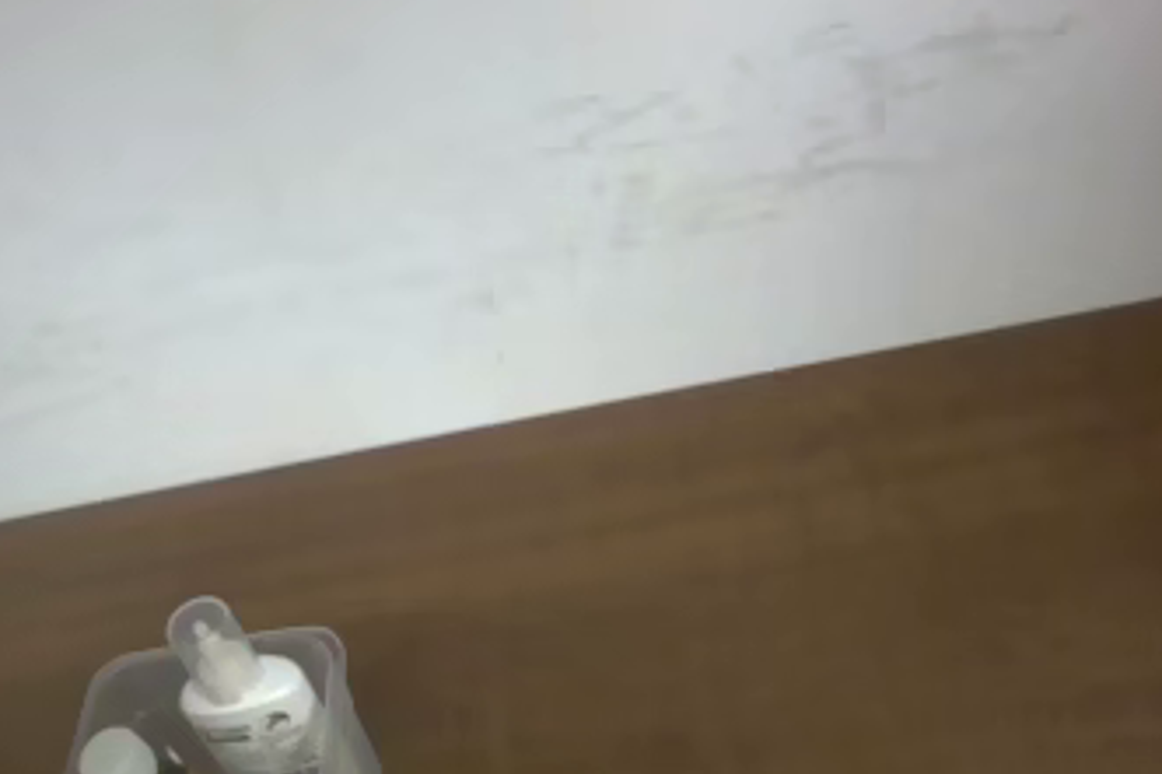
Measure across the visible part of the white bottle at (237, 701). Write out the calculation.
Real size ≈ 5.6 cm
Edge pixels: (196, 733), (288, 663)
Size in the image = sqrt((288 - 196)^2 + (733 - 663)^2) = 116 px
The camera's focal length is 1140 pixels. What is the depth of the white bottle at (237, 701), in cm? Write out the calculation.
Depth = focal length * real size / size in the image = 1140 * 5.6 / 116 = 55.0 cm
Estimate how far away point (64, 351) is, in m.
0.719
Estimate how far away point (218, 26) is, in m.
0.561
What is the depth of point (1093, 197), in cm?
61.9
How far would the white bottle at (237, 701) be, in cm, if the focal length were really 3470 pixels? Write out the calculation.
Depth = focal length * real size / size in the image = 3470 * 5.6 / 116 = 167.5 cm
